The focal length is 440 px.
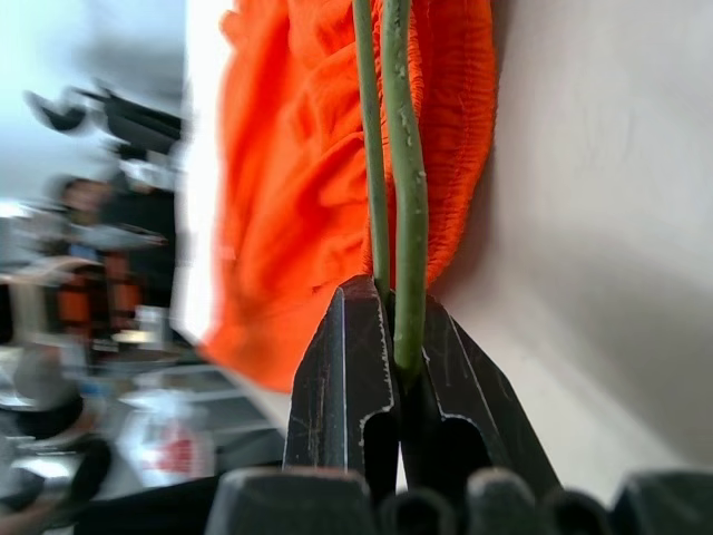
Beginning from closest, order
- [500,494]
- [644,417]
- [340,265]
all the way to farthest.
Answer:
[500,494] < [644,417] < [340,265]

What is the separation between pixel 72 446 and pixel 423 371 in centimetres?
46.8

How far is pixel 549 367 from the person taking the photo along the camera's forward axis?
0.143 meters

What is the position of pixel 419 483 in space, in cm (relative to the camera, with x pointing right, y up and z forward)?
(1.0, -3.2, 6.3)

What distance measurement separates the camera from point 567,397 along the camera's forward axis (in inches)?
5.40

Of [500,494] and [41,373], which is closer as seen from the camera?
[500,494]

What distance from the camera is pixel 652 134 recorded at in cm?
11.8

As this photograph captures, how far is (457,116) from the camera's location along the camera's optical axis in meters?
0.149

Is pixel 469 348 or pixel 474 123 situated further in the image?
pixel 474 123

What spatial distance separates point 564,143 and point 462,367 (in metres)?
0.104

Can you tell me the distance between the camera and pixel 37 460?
1.302ft

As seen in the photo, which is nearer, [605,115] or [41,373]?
[605,115]

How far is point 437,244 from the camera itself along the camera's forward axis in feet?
0.483

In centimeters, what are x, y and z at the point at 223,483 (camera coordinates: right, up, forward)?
(-1.5, -2.6, 5.2)

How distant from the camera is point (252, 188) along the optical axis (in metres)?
0.323

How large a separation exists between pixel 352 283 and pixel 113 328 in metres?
0.272

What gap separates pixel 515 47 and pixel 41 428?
1.494 feet

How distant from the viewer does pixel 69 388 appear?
0.382 m

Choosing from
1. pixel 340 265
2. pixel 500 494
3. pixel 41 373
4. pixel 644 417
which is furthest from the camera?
pixel 41 373

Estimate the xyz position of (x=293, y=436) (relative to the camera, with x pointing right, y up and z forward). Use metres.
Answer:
(-0.008, -0.023, 0.059)

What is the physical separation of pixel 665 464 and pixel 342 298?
0.102 m

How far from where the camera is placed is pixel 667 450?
112 millimetres

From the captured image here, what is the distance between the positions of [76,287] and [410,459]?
0.282m
